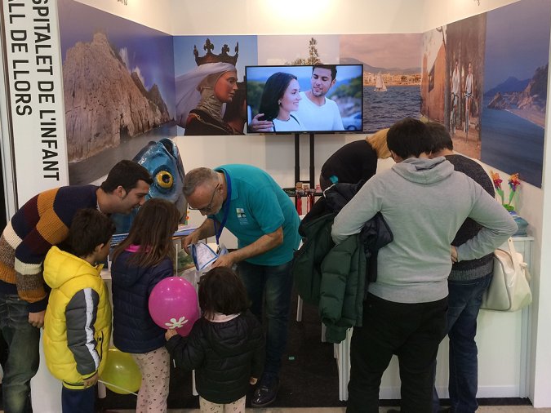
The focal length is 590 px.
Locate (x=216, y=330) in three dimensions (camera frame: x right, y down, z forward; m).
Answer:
(-0.23, 0.48, 2.27)

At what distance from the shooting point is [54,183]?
2.78 m

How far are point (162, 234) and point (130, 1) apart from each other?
2285 mm

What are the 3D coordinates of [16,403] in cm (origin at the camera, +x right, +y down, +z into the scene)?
(-115, 88, 266)

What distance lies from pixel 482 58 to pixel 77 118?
240 cm

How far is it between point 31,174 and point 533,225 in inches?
95.1

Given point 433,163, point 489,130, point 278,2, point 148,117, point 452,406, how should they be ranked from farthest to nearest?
point 278,2 > point 148,117 > point 489,130 > point 452,406 > point 433,163

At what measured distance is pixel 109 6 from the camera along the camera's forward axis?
356 centimetres

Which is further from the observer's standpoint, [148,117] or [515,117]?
[148,117]

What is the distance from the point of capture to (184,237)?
2.97 metres

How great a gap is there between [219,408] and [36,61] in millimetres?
1720

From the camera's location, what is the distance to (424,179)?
80.7 inches

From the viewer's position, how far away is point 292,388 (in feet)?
10.5

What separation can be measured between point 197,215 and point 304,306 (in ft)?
5.21

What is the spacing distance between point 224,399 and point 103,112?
1843 mm

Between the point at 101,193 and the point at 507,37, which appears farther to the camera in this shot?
the point at 507,37

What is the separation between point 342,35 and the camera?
5571 millimetres

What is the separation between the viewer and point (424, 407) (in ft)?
7.79

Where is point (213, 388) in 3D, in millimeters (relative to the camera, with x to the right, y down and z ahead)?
(-249, 729, 2369)

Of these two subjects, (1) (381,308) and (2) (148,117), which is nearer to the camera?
(1) (381,308)

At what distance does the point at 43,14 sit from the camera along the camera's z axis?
2627 millimetres

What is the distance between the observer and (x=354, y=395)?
7.86 ft

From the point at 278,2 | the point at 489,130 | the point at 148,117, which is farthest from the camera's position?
the point at 278,2
